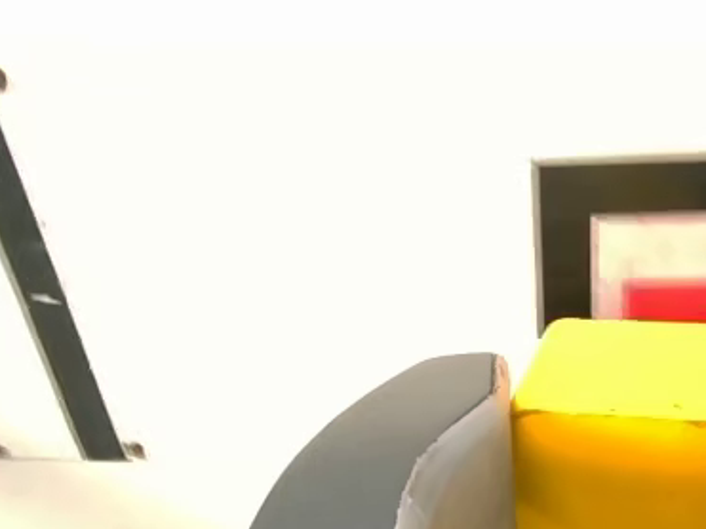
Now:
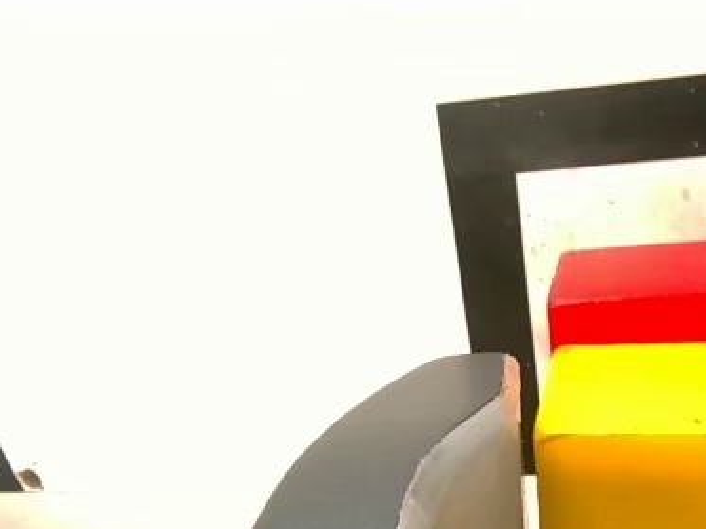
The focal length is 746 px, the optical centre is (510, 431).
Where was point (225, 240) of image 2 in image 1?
[339, 258]
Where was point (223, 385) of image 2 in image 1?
[322, 377]
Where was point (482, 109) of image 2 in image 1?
[568, 167]
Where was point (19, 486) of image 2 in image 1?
[124, 456]
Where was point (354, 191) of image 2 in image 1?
[455, 225]
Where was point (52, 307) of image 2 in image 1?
[177, 305]
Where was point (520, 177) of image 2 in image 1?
[594, 221]
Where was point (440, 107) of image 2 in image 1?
[535, 164]
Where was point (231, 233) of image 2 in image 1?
[345, 252]
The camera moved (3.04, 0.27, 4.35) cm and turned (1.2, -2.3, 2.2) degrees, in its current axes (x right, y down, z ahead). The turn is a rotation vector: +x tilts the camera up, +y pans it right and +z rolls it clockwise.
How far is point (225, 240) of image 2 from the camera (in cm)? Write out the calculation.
In image 1: (339, 258)
Lens distortion: small
Without the rotation = (339, 258) rotated by (-1.2, 2.3, -2.2) degrees = (365, 282)
Shift in x = 365 − 225 = 140 px
Pixels from centre = 365 − 510 = -145 px
Depth = (focal length × move right − pixels from centre × move ahead) ÷ shift = (746 × 3.04 − (-145) × 4.35) ÷ 140 = (2267.84 − (-630.75)) ÷ 140 = 2898.59 ÷ 140 = 20.7 cm
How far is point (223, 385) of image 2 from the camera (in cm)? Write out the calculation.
In image 1: (322, 377)
Lens distortion: small
Without the rotation = (322, 377) rotated by (-1.2, 2.3, -2.2) degrees = (352, 400)
Shift in x = 352 − 223 = 129 px
Pixels from centre = 352 − 510 = -158 px
Depth = (focal length × move right − pixels from centre × move ahead) ÷ shift = (746 × 3.04 − (-158) × 4.35) ÷ 129 = (2267.84 − (-687.3)) ÷ 129 = 2955.14 ÷ 129 = 22.9 cm
